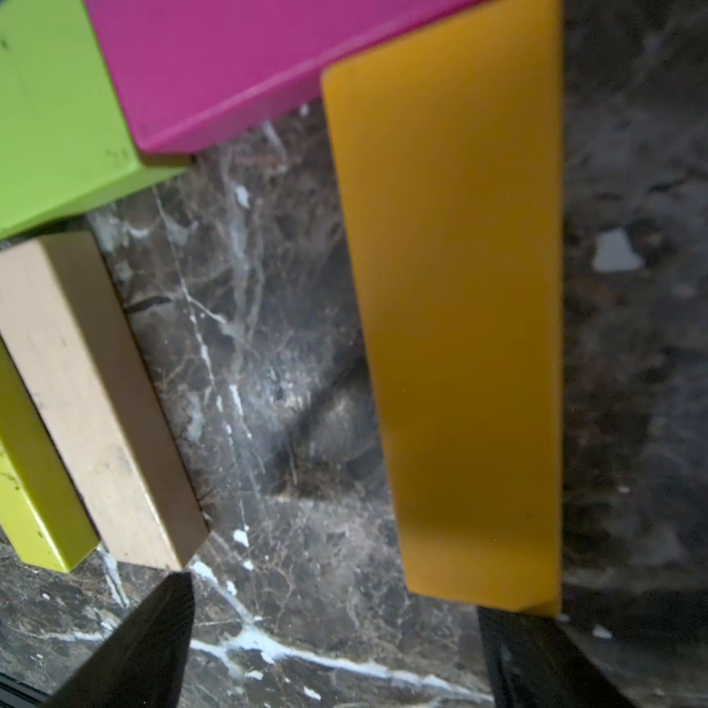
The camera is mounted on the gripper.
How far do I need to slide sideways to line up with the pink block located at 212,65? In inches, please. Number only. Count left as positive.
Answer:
0.7
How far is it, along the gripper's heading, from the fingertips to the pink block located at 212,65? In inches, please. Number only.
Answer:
0.4
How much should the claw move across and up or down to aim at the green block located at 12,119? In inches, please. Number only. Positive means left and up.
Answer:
[2.4, 3.7]
